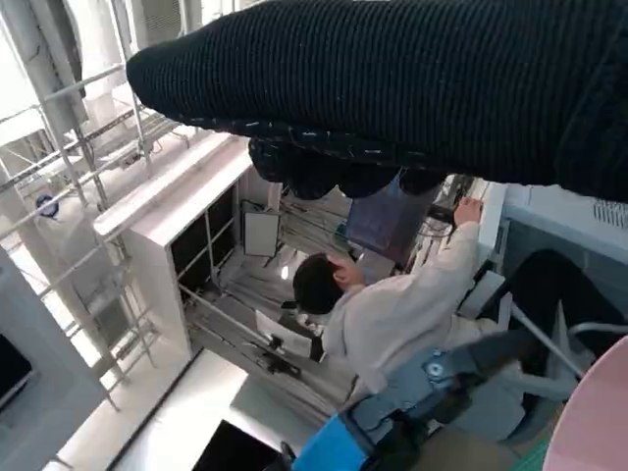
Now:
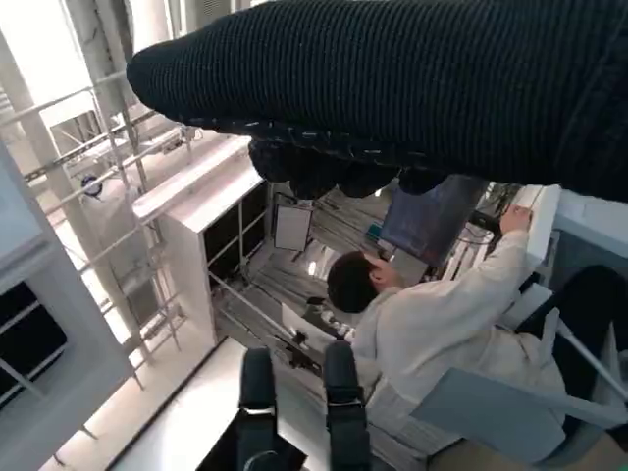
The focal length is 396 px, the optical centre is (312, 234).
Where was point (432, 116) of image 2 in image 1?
on the gripper
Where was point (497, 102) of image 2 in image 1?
on the gripper
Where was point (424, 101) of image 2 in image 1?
on the gripper
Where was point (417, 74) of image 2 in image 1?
on the gripper
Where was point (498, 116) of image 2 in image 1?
on the gripper
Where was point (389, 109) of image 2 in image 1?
on the gripper
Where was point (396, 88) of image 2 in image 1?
on the gripper
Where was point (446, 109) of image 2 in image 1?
on the gripper
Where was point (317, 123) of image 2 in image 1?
on the gripper
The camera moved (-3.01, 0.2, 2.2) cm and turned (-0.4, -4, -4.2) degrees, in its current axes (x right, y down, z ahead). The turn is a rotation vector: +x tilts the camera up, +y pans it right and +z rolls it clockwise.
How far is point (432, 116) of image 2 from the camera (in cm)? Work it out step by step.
Same point in image 1: it moves with the camera, so can't triangulate
Depth ≈ 7.3 cm
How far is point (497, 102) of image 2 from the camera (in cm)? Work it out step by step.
Same point in image 1: it moves with the camera, so can't triangulate
Depth ≈ 6.7 cm
